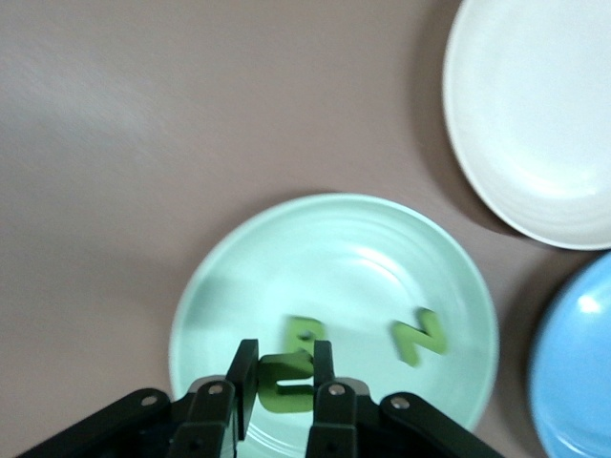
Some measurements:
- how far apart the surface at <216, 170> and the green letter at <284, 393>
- It's about 14.2 centimeters.
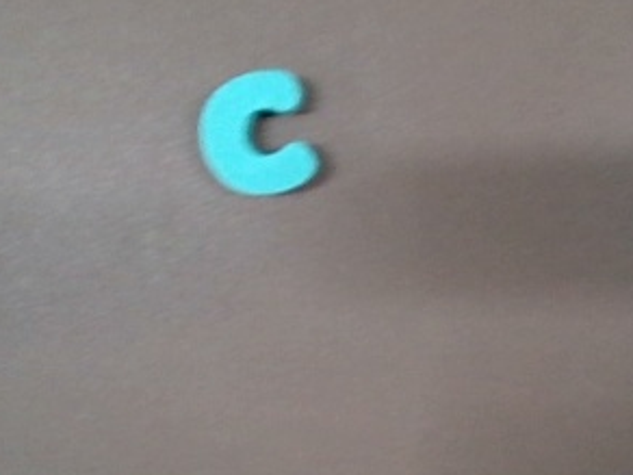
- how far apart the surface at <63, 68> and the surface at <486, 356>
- It's about 10.8 centimeters.
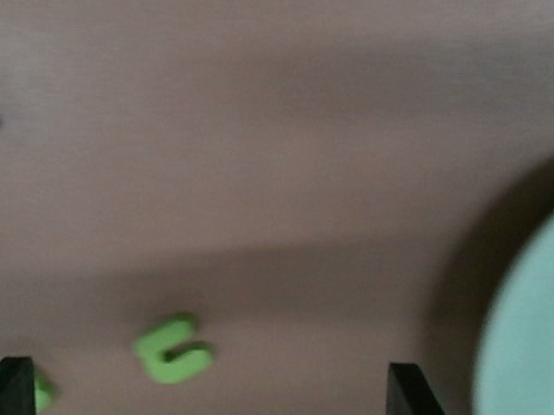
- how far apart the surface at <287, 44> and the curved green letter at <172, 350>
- It's about 13.3 centimeters.
